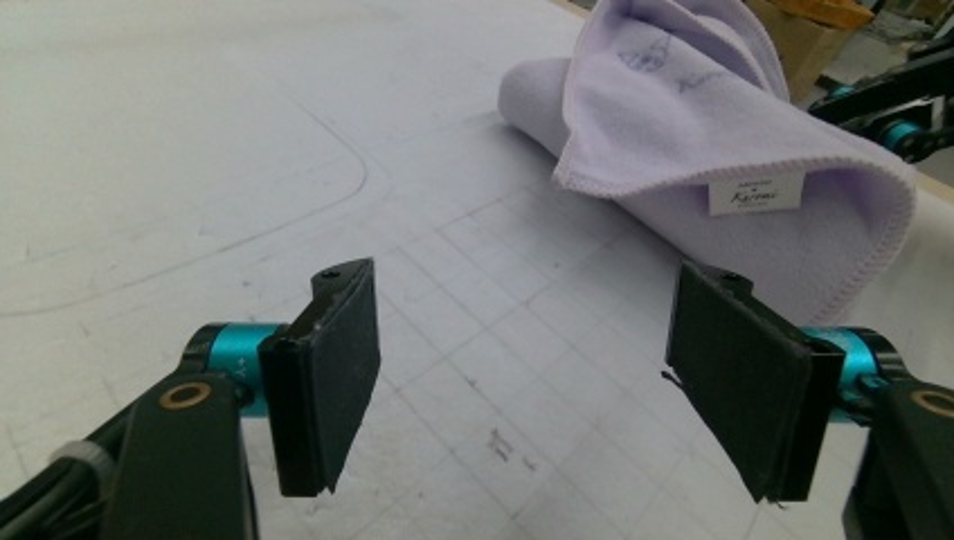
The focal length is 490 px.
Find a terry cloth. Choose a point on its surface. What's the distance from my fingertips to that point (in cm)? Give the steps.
Where the fingertips would meet: at (519, 302), depth ≈ 11.4 cm
Terry cloth: at (664, 118), depth ≈ 21.1 cm
Ahead = object depth − fingertip depth = 21.1 − 11.4 = 9.7 cm
Right of the fingertips ≈ 7.2 cm
Down from the fingertips ≈ -7.3 cm
Total distance = √(ahead² + right² + down²) = √(9.7² + 7.2² + (-7.3)²) = 14.1 cm
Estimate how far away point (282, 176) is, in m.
0.20
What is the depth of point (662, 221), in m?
0.22
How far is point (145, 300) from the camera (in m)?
0.15
